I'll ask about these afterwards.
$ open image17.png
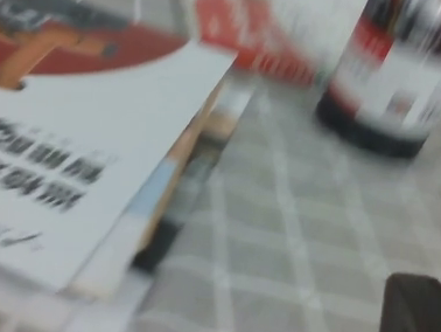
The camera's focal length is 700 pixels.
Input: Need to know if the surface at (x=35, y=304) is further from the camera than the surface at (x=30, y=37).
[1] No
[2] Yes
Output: [1] No
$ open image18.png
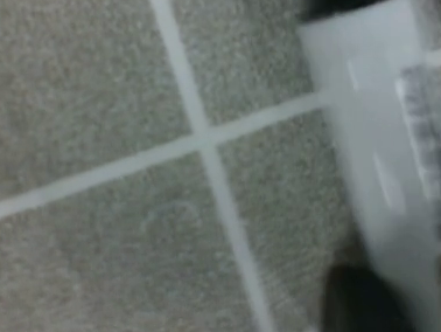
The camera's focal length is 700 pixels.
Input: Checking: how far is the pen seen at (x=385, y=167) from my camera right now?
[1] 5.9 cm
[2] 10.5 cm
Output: [2] 10.5 cm
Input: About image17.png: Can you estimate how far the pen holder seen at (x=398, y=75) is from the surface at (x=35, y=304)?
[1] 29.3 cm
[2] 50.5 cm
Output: [1] 29.3 cm
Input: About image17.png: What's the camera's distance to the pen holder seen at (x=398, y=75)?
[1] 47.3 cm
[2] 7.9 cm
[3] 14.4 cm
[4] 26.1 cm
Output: [1] 47.3 cm
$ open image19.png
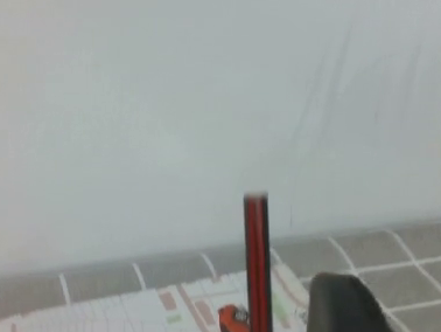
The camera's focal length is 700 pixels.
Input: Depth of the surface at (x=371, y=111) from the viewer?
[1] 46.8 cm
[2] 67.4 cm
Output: [1] 46.8 cm
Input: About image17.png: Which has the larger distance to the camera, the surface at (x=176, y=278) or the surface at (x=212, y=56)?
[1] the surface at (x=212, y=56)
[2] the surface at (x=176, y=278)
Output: [1] the surface at (x=212, y=56)
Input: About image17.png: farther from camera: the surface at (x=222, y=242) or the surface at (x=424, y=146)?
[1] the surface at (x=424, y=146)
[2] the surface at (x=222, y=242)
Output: [1] the surface at (x=424, y=146)
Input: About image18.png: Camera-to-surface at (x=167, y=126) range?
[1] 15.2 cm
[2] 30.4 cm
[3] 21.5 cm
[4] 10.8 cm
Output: [4] 10.8 cm
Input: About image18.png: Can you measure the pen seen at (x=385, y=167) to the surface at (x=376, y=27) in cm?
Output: 2.0 cm.
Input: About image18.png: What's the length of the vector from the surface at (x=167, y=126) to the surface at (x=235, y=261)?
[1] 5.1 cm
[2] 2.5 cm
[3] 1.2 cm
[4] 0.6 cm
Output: [2] 2.5 cm
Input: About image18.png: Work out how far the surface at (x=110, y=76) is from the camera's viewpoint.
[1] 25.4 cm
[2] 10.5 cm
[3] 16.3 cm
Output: [2] 10.5 cm
